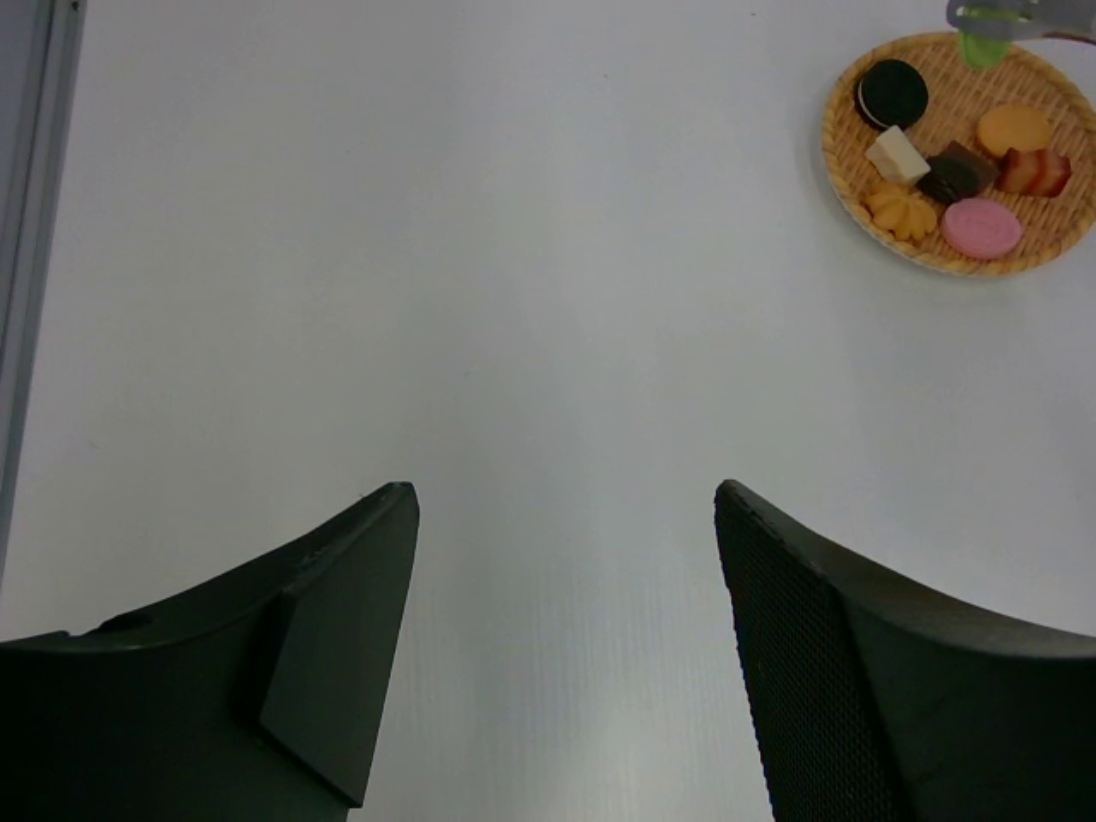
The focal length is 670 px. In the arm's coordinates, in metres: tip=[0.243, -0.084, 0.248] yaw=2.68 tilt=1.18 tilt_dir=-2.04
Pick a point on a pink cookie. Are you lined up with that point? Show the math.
Pink cookie: at (980, 226)
Going straight down, the gripper lands at: (563, 575)
Offset right in the image ≈ 0.251 m
Offset up in the image ≈ 0.201 m
Image right, in the arm's axes = (cos(yaw), sin(yaw)) = (cos(2.68), sin(2.68)) = (-0.895, 0.445)
Image up, in the arm's axes = (-sin(yaw), cos(yaw)) = (-0.445, -0.895)
Move = offset right × image right + offset up × image up = 0.251 × (-0.895, 0.445) + 0.201 × (-0.445, -0.895) = (-0.314, -0.068) m
Goal = tip + move = (0.243, -0.084) + (-0.314, -0.068) = (-0.071, -0.152) m
Length of the move = √((-0.314)² + (-0.068)²) = 0.321 m
Lined up (within 0.02 m)? 0.321 ≥ 0.02, so no
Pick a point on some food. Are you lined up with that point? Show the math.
Food: at (1040, 172)
Going straight down, the gripper lands at: (563, 575)
Offset right in the image ≈ 0.288 m
Offset up in the image ≈ 0.233 m
Image right, in the arm's axes = (cos(yaw), sin(yaw)) = (cos(2.68), sin(2.68)) = (-0.895, 0.445)
Image up, in the arm's axes = (-sin(yaw), cos(yaw)) = (-0.445, -0.895)
Move = offset right × image right + offset up × image up = 0.288 × (-0.895, 0.445) + 0.233 × (-0.445, -0.895) = (-0.361, -0.080) m
Goal = tip + move = (0.243, -0.084) + (-0.361, -0.080) = (-0.118, -0.164) m
Length of the move = √((-0.361)² + (-0.080)²) = 0.370 m
Lined up (within 0.02 m)? 0.370 ≥ 0.02, so no
